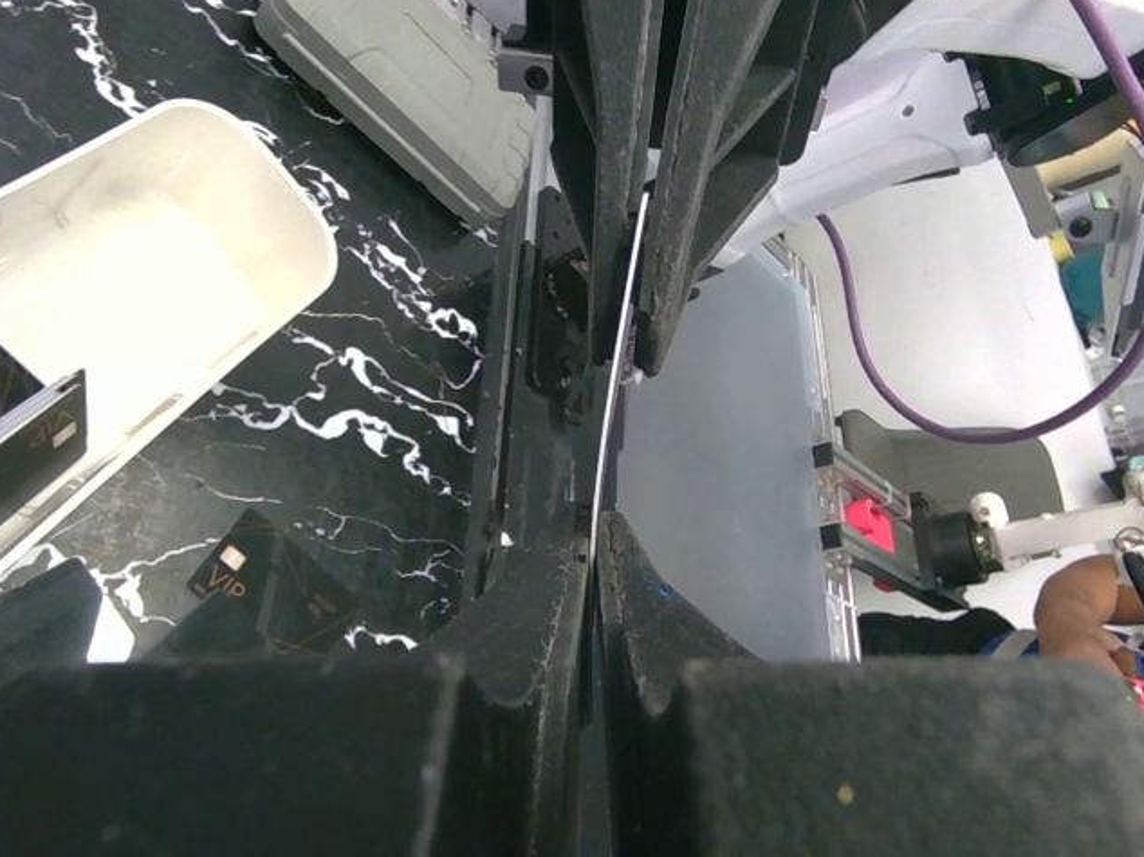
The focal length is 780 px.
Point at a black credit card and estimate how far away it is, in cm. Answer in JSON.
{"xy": [257, 569], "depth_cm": 39.7}
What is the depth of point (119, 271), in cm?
38.2
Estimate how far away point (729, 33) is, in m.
0.13
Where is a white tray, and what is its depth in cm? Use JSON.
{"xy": [145, 257], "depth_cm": 39.4}
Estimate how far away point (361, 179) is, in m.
0.52
